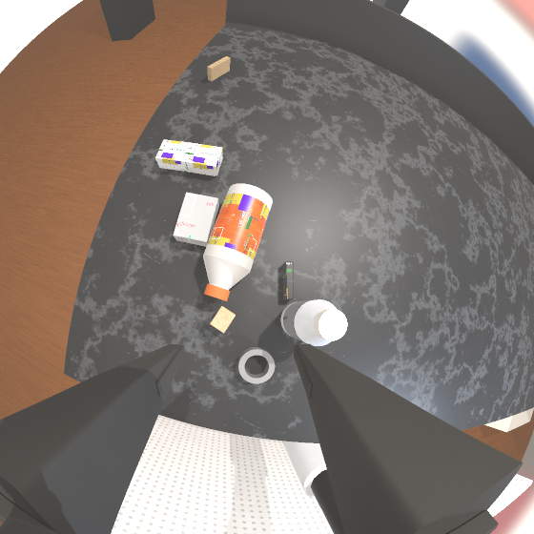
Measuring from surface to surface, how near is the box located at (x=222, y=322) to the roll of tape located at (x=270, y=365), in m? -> 0.040 metres
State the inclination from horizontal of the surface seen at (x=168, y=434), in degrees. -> 90°
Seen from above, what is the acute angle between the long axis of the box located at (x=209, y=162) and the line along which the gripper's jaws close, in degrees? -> 11°
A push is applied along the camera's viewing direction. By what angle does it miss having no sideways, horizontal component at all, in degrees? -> 13°
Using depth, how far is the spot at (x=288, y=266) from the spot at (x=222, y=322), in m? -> 0.117 metres
